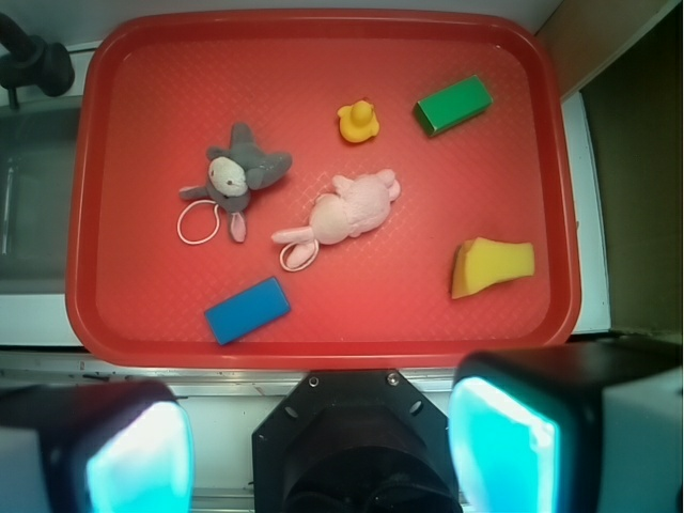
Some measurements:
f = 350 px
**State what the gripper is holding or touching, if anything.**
The gripper isn't holding or touching anything.

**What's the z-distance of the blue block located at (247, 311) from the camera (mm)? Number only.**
260

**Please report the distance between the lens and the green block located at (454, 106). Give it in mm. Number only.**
281

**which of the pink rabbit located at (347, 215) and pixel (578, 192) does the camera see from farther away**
pixel (578, 192)

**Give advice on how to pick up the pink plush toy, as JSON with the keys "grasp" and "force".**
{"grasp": "close around the middle of the body, keeping clear of the loop of string", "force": "gentle, since it is soft"}

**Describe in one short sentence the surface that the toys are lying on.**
They are lying on a red tray with rounded corners and a raised rim.

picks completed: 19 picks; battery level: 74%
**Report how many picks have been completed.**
19 picks have been completed.

